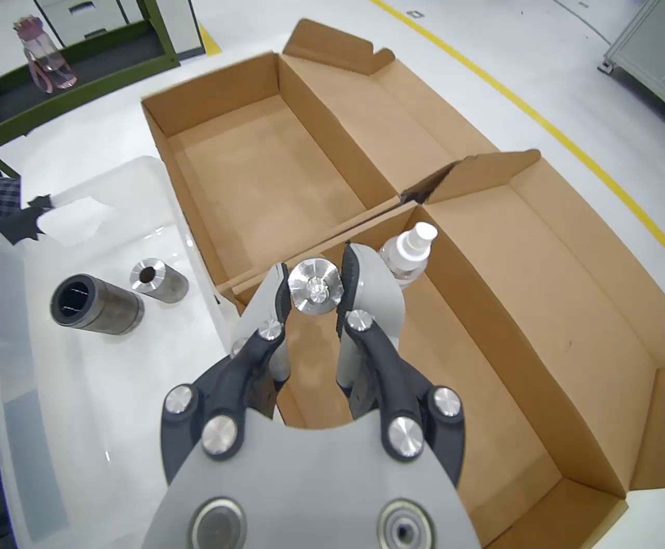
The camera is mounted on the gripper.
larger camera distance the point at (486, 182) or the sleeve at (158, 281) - The point at (486, 182)
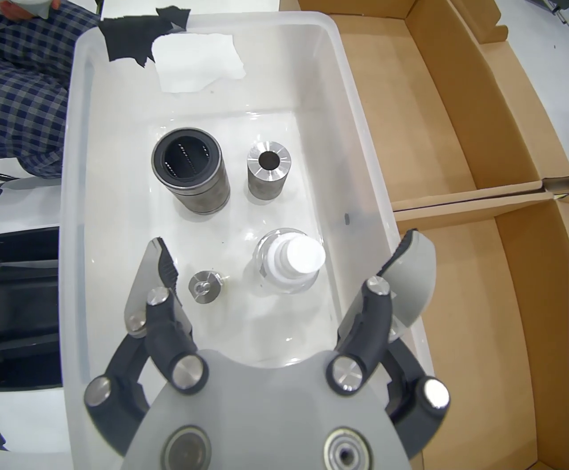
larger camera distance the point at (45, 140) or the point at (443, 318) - The point at (45, 140)
